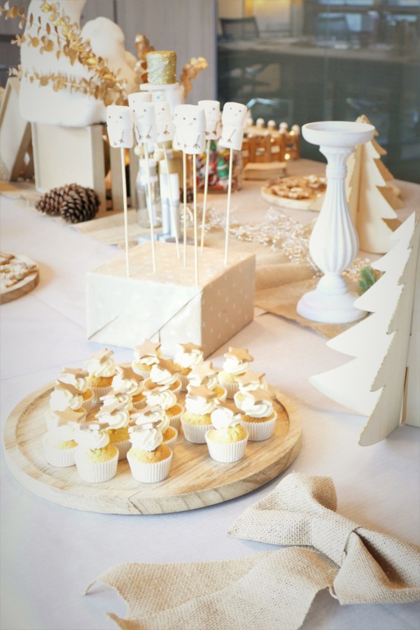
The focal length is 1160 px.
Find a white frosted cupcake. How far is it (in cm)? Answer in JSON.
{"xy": [226, 434], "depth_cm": 115.4}
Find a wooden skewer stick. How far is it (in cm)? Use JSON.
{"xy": [125, 206], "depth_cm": 137.3}
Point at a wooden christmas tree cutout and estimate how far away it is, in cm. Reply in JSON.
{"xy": [372, 196], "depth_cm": 178.9}
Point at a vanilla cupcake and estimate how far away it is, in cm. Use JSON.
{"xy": [148, 453], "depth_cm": 112.8}
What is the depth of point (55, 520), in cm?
112.1
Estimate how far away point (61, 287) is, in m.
1.70
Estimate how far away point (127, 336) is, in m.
1.44
